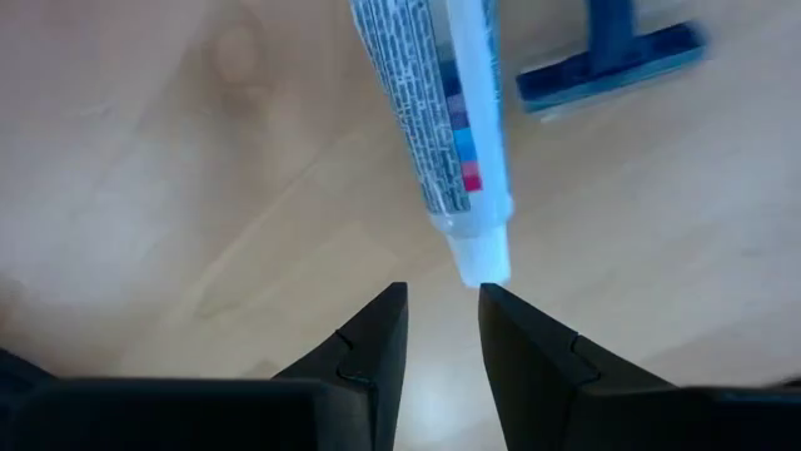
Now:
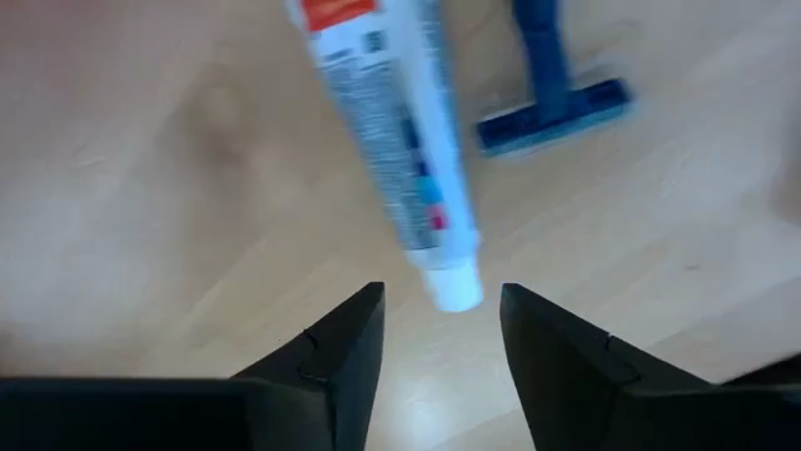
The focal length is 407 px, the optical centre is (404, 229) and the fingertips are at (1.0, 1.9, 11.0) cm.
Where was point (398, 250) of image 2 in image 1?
[424, 212]
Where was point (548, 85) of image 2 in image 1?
[608, 29]
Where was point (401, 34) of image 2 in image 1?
out of view
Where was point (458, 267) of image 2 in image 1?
[488, 235]
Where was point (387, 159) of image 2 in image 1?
[418, 108]
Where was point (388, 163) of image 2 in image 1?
[420, 112]
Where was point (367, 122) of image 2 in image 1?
[398, 64]
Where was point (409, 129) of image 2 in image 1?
[447, 73]
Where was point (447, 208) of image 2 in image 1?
[481, 167]
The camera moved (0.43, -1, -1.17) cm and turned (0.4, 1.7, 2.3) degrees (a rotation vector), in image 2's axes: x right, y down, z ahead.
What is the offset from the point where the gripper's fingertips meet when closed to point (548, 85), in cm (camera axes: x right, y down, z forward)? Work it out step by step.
Same point in image 1: (608, 29)
Lens distortion: small
Without the rotation = (608, 29) rotated by (-0.4, -1.7, -2.3) degrees = (585, 28)
Shift in y = 28 - 85 = -57 px
Pixels from centre = 28 - 229 = -201 px
Depth = (focal length · move down - pixels from centre · move ahead) / shift = (407 · (-1) - (-201) · (-1.17)) / (-57) = (-407 - 235.17) / (-57) = -642.17 / (-57) = 11.3 cm
Right of the camera = (x - centre x) · depth / focal length = (548 - 404) · 11.3 / 407 = 4.0 cm
Down from the camera = (y - centre y) · depth / focal length = (85 - 229) · 11.3 / 407 = -4.0 cm
Offset = (right, down, depth) - fingertips = (4.0, -4.0, 11.3) - (1.0, 1.9, 11.0) = (3.0, -5.9, 0.3) cm
Would closing now pinch that exact spot? no
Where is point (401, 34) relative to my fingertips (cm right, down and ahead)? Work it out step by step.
Same point in image 1: out of view, so can't triangulate
Depth ≈ 9.9 cm
Right of the camera = (x - centre x) · depth / focal length = (401 - 404) · 9.9 / 407 = -0.1 cm
Down from the camera = (y - centre y) · depth / focal length = (34 - 229) · 9.9 / 407 = -4.7 cm
Offset = (right, down, depth) - fingertips = (-0.1, -4.7, 9.9) - (1.0, 1.9, 11.0) = (-1.1, -6.6, -1.1) cm
Would closing now pinch that exact spot? no
